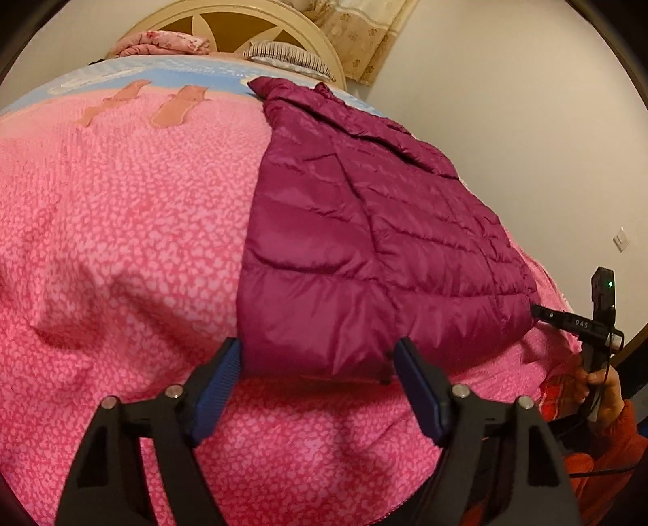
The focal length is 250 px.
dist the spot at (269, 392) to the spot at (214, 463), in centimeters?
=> Approx. 6.7 centimetres.
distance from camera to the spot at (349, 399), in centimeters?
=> Approx. 16.7 centimetres.
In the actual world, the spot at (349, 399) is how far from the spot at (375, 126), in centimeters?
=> Approx. 38.1 centimetres.
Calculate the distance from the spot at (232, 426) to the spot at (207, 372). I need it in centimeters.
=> Approx. 8.7 centimetres.
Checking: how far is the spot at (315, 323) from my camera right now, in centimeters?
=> Approx. 10.9 centimetres.
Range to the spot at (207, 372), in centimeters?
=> Approx. 7.9 centimetres.
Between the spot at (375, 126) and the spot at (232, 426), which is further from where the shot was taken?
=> The spot at (375, 126).
